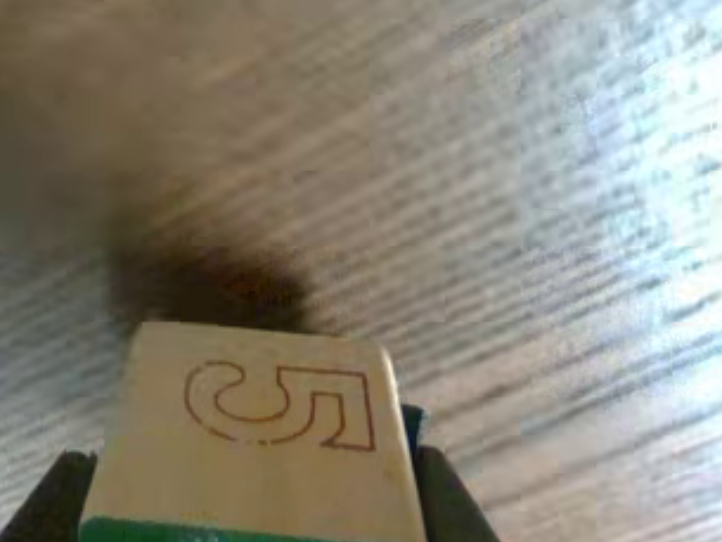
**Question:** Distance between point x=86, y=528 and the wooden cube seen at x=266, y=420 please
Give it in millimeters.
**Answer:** Around 21 mm, point to point.

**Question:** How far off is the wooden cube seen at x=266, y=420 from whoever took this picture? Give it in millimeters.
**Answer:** Close to 80 mm.

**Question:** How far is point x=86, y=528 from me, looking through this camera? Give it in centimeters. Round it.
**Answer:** Somewhere near 7 cm.

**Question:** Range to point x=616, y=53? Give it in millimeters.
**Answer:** The depth is 91 mm.

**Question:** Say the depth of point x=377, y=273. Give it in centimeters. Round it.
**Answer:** Looks like 10 cm.

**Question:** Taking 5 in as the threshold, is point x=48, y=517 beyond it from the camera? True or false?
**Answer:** false

